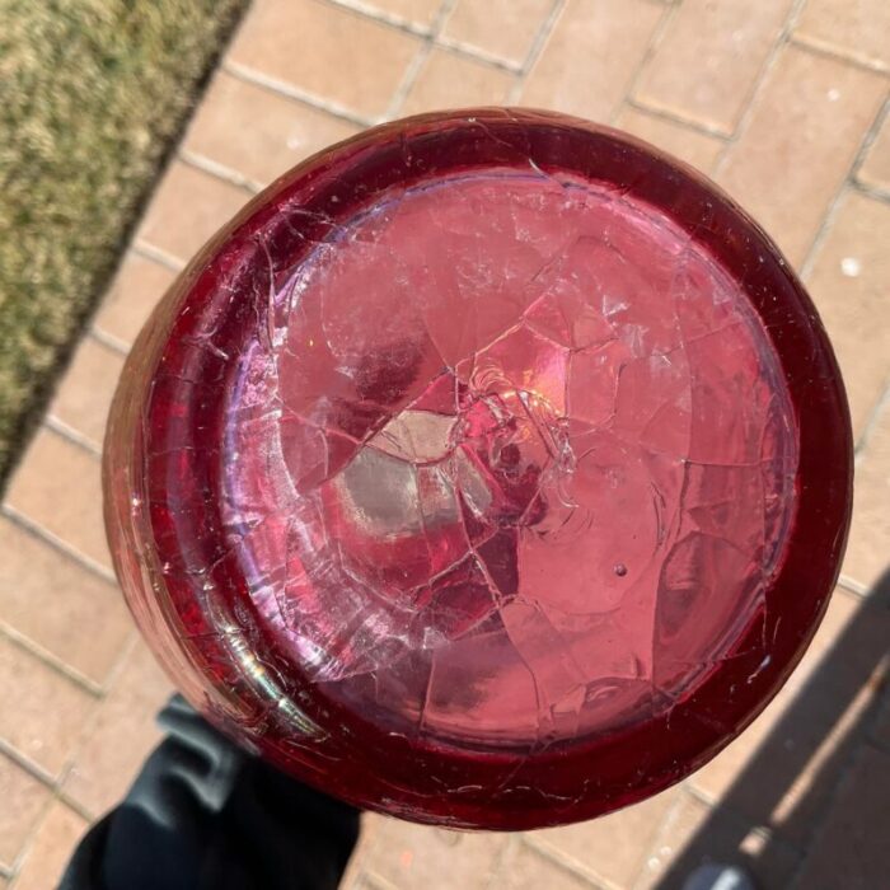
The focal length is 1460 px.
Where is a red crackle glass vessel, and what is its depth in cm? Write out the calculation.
Position in the image: (481, 469)
Edges: (109, 535), (847, 413)
Size in the image = √((847 − 109)² + (535 − 413)²) = 748 px
Real size ≈ 12.5 cm
Distance from the camera = focal length × real size / size in the image = 1460 × 12.5 / 748 = 24.4 cm
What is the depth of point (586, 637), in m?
0.24
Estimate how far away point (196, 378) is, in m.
0.25
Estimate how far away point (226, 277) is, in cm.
25.6
